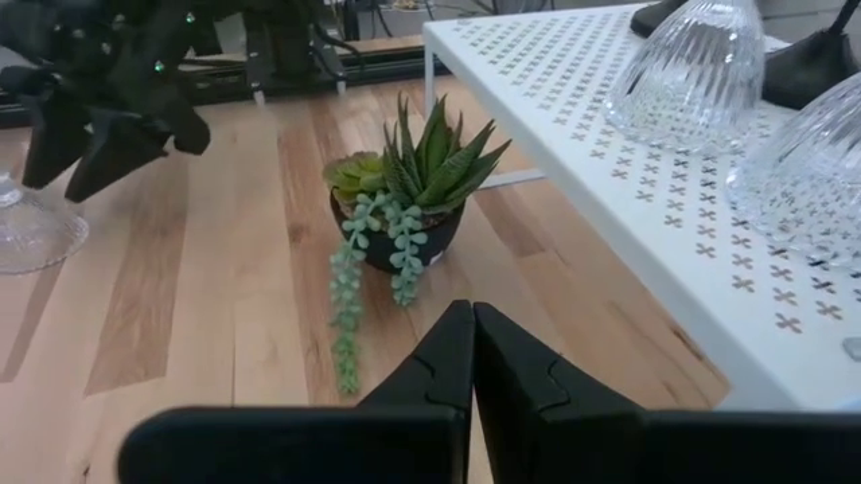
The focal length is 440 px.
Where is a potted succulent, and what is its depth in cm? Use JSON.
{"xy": [401, 188], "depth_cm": 28.8}
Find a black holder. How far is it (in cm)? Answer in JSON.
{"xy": [814, 65], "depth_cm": 22.6}
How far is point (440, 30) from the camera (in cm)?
31.3
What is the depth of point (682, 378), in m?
0.28
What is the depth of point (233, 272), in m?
0.35
